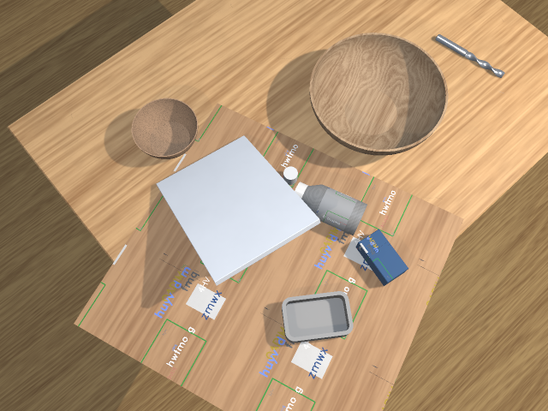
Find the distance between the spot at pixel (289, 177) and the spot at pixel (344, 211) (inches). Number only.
3.9
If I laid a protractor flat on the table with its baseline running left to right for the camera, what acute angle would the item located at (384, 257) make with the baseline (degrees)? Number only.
57
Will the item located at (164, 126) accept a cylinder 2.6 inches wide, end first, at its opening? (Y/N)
Y
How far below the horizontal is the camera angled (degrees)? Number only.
70
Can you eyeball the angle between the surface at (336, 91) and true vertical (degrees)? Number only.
58
